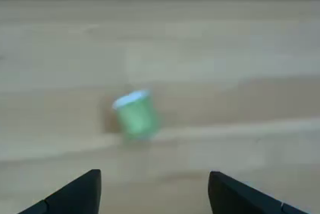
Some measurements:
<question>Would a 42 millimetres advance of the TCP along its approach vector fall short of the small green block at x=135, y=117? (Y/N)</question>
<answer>Y.</answer>
